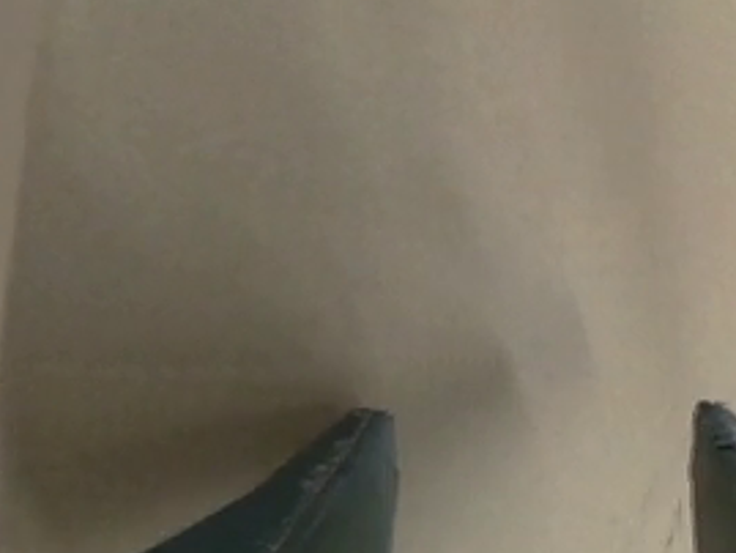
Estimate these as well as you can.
| the surface at (504,154) observed depth (mm) | 155 |
| spatial distance the surface at (474,518) to the surface at (504,154) (mm) | 56 |
| straight-line distance the surface at (160,548) to the surface at (466,390) (mm) | 71 |
| camera distance difference the surface at (316,370) vs the surface at (718,425) (mm) | 21 |
| foreground pick, the surface at (160,548) vs the surface at (474,518) | surface at (160,548) |
| depth reading for the surface at (466,390) (mm) | 160 |
| the surface at (534,80) camera depth (mm) | 155 |
